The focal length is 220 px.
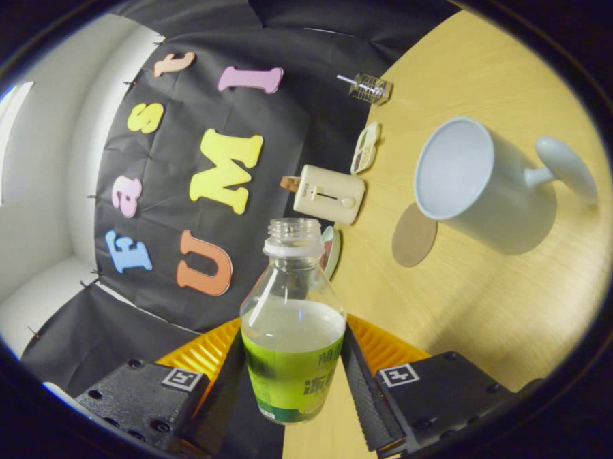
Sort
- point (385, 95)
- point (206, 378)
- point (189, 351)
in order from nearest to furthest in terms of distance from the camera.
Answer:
point (206, 378), point (189, 351), point (385, 95)

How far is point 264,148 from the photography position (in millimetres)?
744

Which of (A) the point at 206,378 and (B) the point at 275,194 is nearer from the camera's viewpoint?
(A) the point at 206,378

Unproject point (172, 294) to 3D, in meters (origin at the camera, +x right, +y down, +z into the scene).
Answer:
(-0.666, 0.380, 0.910)

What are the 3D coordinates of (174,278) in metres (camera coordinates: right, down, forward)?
(-0.628, 0.275, 0.894)

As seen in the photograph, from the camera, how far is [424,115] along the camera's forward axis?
0.917 ft

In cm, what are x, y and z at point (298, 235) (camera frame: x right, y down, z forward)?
(-0.4, 0.3, 10.5)

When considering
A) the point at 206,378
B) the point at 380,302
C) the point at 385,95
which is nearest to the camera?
the point at 206,378

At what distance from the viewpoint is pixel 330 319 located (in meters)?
0.10

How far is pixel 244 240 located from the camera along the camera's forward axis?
835 millimetres

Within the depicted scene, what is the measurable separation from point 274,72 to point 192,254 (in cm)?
95.3

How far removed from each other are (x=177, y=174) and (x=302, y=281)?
923 millimetres

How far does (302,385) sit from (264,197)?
2.474 ft

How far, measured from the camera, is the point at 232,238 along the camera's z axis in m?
0.84

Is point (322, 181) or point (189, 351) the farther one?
point (322, 181)

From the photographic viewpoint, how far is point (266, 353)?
90 mm

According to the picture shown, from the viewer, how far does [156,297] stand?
907 mm

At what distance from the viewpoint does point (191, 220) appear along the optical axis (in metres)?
0.83

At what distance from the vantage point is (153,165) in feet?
2.57

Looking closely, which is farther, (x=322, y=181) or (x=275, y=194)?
(x=275, y=194)

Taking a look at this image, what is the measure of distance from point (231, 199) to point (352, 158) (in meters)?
0.48

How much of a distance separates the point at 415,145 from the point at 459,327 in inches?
12.29

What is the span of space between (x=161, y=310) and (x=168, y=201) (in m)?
0.67
